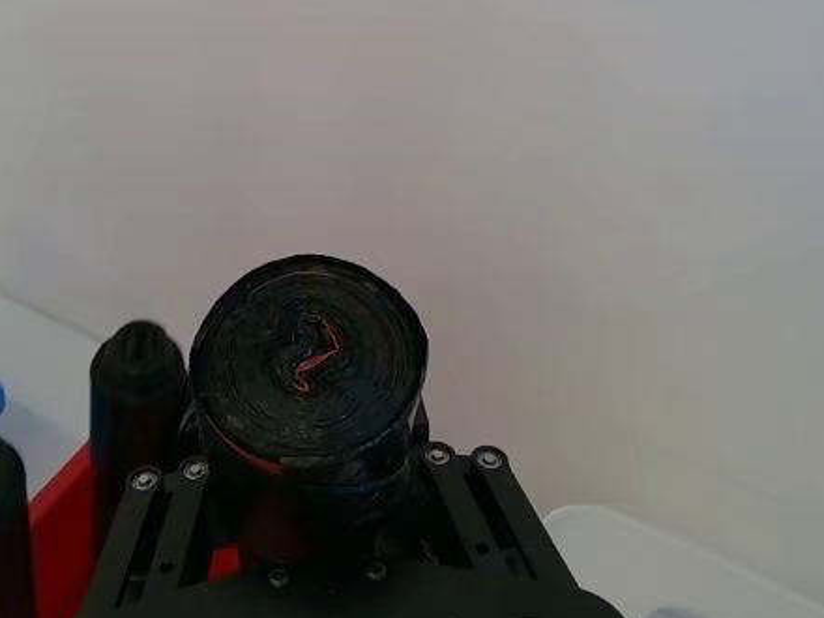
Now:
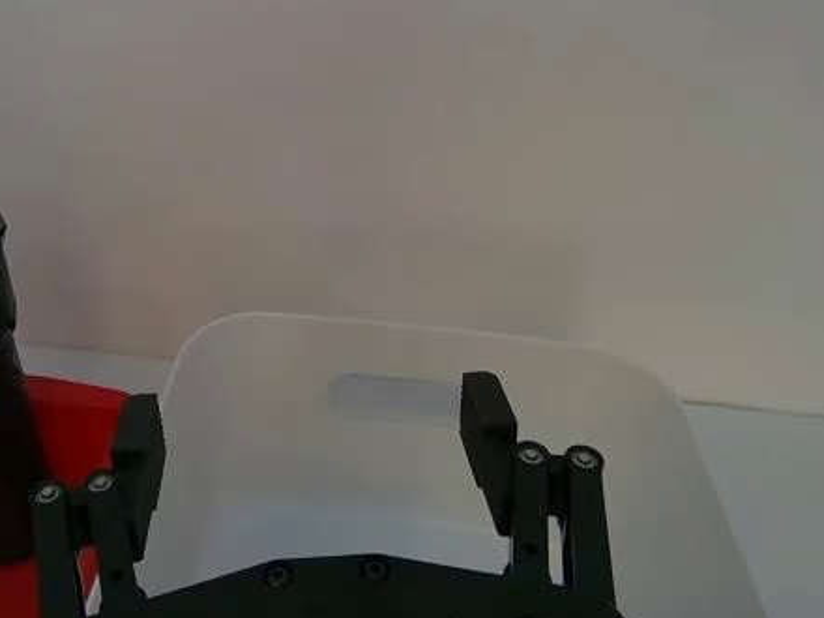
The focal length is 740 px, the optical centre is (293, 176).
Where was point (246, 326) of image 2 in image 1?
[587, 526]
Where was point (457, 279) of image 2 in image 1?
[788, 543]
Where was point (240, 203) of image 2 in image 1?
[577, 388]
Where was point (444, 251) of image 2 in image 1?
[784, 509]
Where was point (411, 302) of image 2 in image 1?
[722, 545]
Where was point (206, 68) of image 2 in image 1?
[600, 259]
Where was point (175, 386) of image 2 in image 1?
hidden
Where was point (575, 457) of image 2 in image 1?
on the gripper
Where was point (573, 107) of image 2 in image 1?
out of view
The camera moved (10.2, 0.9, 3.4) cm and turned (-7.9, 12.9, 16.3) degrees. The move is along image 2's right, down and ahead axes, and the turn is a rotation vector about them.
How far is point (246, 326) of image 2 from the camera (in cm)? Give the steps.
In image 1: (587, 526)
Lens distortion: small
Without the rotation = (587, 526) rotated by (7.9, -12.9, -16.3) degrees = (462, 328)
Shift in x = 462 - 246 = 216 px
Pixels from centre = 462 - 293 = 169 px
Depth = (focal length * move right - pixels from centre * move ahead) / shift = (740 * 10.2 - 169 * 3.4) / 216 = (7548 - 574.6) / 216 = 6973.4 / 216 = 32.3 cm
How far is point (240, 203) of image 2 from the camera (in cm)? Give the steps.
In image 1: (577, 388)
Lens distortion: small
Without the rotation = (577, 388) rotated by (7.9, -12.9, -16.3) degrees = (425, 215)
Shift in x = 425 - 240 = 185 px
Pixels from centre = 425 - 293 = 132 px
Depth = (focal length * move right - pixels from centre * move ahead) / shift = (740 * 10.2 - 132 * 3.4) / 185 = (7548 - 448.8) / 185 = 7099.2 / 185 = 38.4 cm
